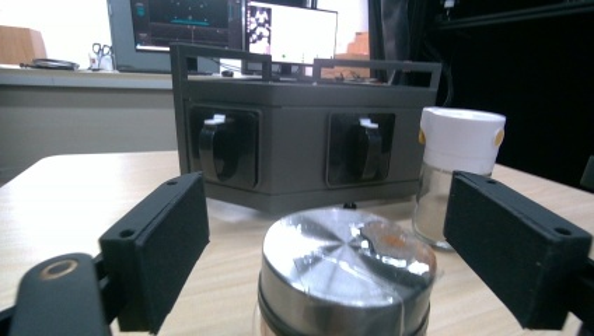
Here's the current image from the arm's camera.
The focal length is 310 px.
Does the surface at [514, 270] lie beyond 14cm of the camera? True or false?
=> False
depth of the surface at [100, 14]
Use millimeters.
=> Estimated at 2364mm.
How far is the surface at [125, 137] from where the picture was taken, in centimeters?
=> Looks like 149.8cm.
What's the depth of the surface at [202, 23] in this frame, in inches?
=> Estimated at 70.6in.
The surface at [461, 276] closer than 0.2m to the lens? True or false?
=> False
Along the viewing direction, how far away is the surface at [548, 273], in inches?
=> About 2.6in.
